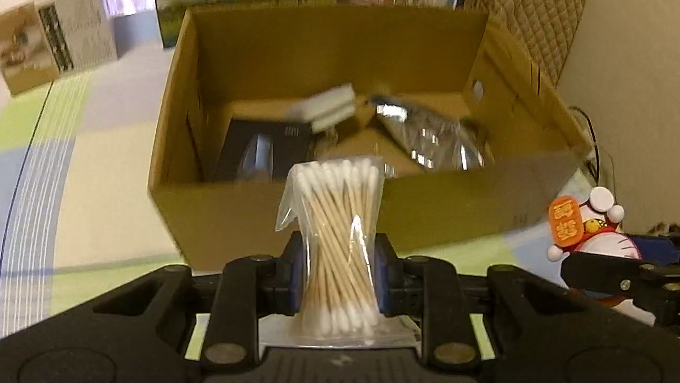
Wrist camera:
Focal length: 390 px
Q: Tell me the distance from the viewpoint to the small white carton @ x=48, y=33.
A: ~39.0 centimetres
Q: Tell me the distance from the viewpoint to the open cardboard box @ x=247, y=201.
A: ~23.3 centimetres
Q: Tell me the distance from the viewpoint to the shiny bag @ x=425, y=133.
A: ~38.3 centimetres
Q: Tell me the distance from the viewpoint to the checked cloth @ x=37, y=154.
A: ~36.3 centimetres
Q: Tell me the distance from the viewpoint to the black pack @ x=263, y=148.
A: ~34.8 centimetres
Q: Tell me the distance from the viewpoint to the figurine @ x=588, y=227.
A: ~18.1 centimetres
